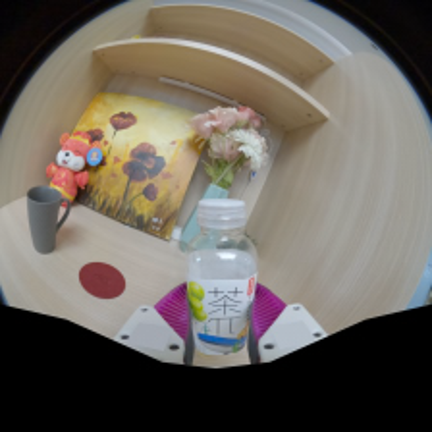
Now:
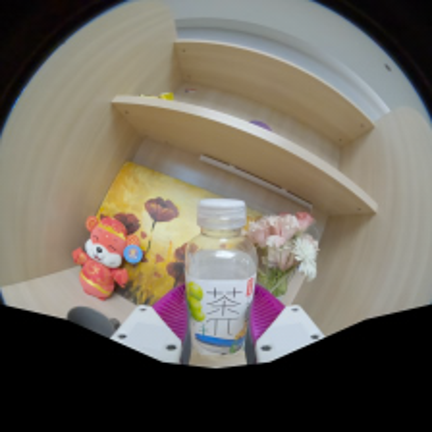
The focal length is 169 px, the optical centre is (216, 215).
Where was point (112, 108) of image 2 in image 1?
[92, 54]
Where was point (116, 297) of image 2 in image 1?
[79, 206]
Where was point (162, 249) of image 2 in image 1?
[120, 152]
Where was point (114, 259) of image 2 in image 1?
[78, 161]
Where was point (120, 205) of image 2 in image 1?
[89, 124]
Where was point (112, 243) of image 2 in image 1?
[78, 148]
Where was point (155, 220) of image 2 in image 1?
[116, 129]
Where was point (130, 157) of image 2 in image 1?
[102, 88]
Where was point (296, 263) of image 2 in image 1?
[239, 152]
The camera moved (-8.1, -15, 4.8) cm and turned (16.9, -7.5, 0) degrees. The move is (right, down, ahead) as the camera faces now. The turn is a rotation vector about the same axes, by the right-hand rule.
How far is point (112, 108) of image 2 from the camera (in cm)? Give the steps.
In image 1: (92, 54)
Lens distortion: too large to triangulate
Depth by eye ≈ 31.5 cm
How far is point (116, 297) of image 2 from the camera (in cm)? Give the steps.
In image 1: (79, 206)
Lens distortion: too large to triangulate
Depth by eye ≈ 39.0 cm
